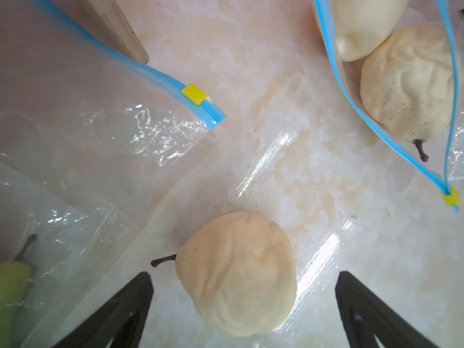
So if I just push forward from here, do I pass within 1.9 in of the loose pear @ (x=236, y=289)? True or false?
true
